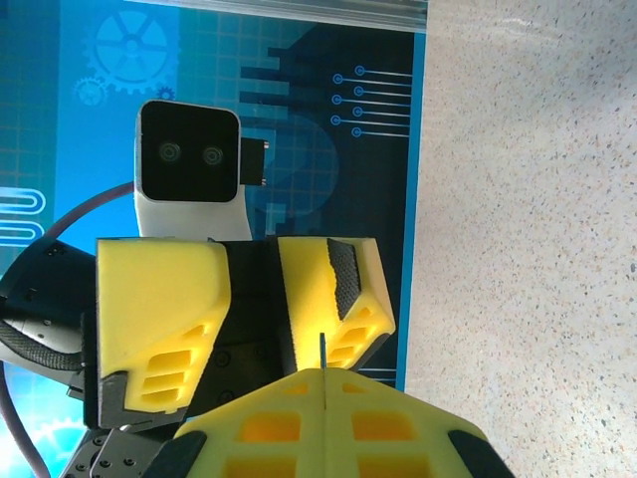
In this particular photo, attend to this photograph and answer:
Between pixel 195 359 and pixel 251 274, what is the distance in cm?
6.9

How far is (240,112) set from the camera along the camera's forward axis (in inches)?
26.52

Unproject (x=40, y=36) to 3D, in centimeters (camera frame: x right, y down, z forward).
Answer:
(-45.9, -33.9, 63.3)

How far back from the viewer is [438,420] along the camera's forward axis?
2.61 inches

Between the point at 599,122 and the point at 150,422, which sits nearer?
the point at 150,422

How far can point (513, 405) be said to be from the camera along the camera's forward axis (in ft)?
1.157

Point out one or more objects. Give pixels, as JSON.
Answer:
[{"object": "key", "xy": [322, 351]}]

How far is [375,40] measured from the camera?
69.4 centimetres

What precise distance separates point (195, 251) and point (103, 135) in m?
0.679

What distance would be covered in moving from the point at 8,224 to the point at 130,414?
698 millimetres

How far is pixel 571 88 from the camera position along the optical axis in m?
0.301

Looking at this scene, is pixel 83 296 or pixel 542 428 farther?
pixel 542 428

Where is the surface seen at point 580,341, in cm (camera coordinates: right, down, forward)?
(18.9, 7.1, 27.9)

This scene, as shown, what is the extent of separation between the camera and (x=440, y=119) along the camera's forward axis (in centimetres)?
55.2

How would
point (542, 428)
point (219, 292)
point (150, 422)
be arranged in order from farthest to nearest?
1. point (542, 428)
2. point (150, 422)
3. point (219, 292)

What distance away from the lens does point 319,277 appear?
123 mm

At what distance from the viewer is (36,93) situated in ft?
2.084

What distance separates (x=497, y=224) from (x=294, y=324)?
12.50 inches
